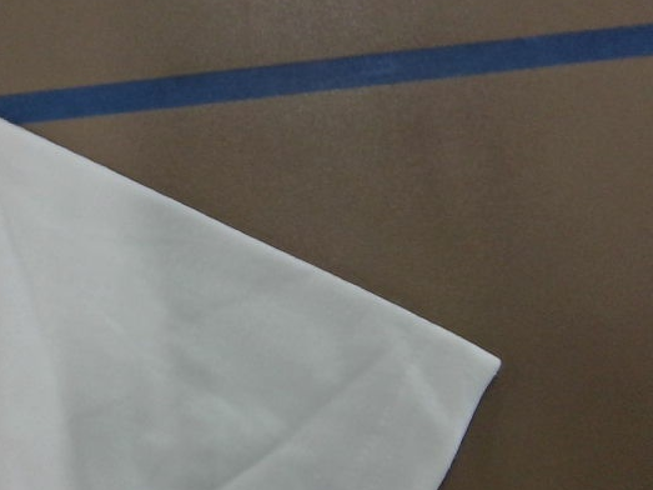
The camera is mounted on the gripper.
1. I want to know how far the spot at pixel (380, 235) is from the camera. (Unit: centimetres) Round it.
17 centimetres
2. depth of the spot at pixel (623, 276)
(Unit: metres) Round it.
0.17 metres
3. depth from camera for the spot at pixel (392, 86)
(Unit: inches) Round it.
7 inches
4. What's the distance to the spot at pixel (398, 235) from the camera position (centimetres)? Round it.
17 centimetres
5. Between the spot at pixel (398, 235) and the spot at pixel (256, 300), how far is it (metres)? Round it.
0.05 metres
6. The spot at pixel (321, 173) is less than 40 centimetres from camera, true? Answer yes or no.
Yes
